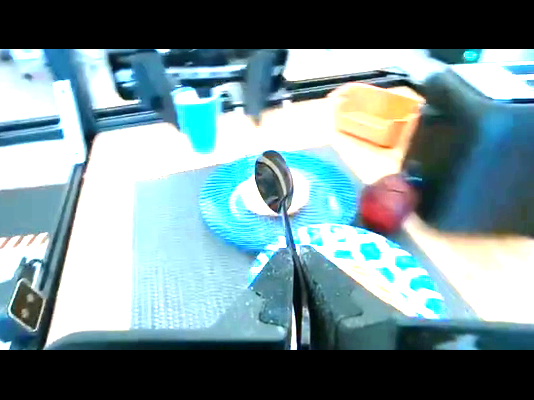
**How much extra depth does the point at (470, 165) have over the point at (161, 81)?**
5.9 cm

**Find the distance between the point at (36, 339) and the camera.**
32.6 cm

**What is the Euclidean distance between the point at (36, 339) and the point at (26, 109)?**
304.9 cm

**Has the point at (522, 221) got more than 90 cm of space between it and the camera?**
no

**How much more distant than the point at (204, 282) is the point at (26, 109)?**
225.2 cm

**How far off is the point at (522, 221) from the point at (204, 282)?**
40.7 cm

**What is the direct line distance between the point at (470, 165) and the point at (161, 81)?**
34.2 cm

